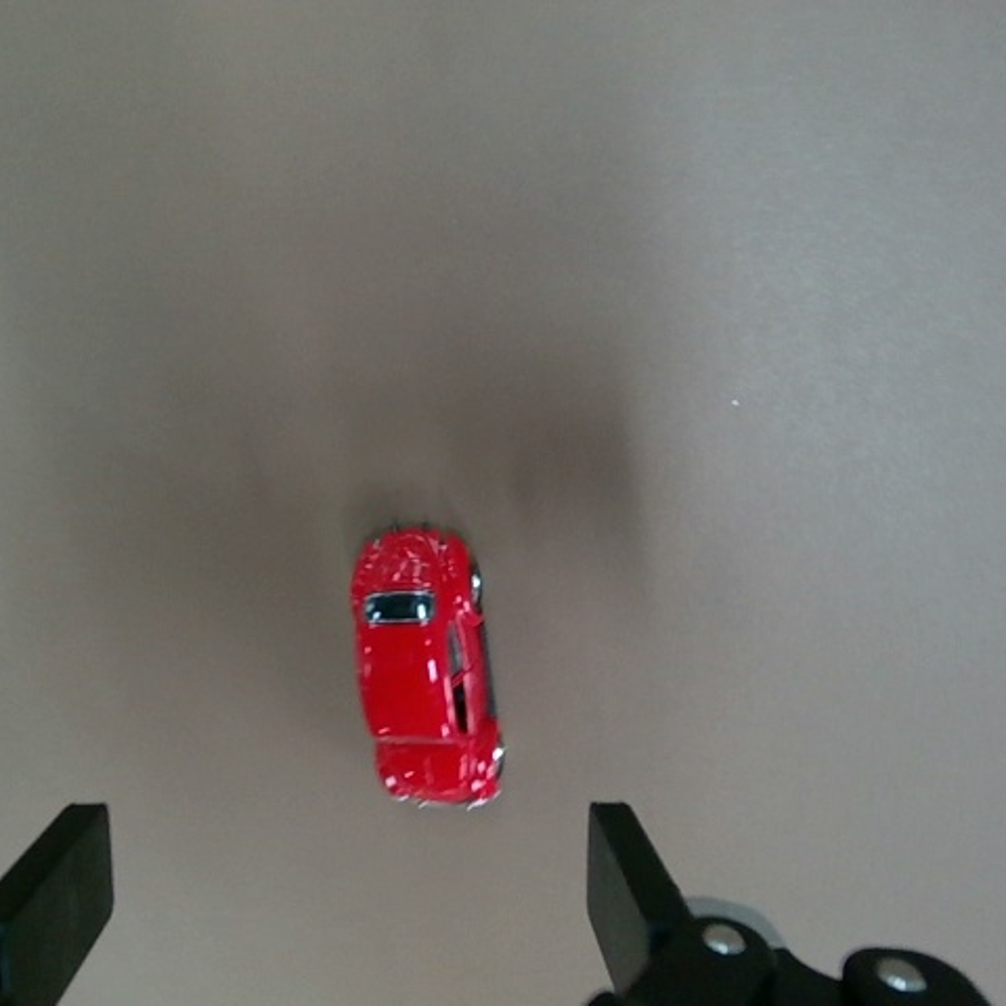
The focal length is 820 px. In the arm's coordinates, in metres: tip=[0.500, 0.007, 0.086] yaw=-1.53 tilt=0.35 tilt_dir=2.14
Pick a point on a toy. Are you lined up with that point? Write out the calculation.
Toy: pixel (424, 694)
Where the gripper would land: (436, 676)
Offset right in the picture: about -0.003 m
Offset up in the picture: about -0.006 m
Picture right, in the arm's axes = (cos(yaw), sin(yaw)) = (cos(-1.53), sin(-1.53)) = (0.041, -0.999)
Picture up, in the arm's axes = (-sin(yaw), cos(yaw)) = (0.999, 0.041)
Move = offset right * picture right + offset up * picture up = -0.003 * (0.041, -0.999) + (-0.006) * (0.999, 0.041) = (-0.006, 0.003) m
New position = tip + move = (0.500, 0.007) + (-0.006, 0.003) = (0.494, 0.010) m
Distance to move = sqrt((-0.006)^2 + 0.003^2) = 0.007 m
Lined up (within 0.02 m)? 0.007 < 0.02, so yes
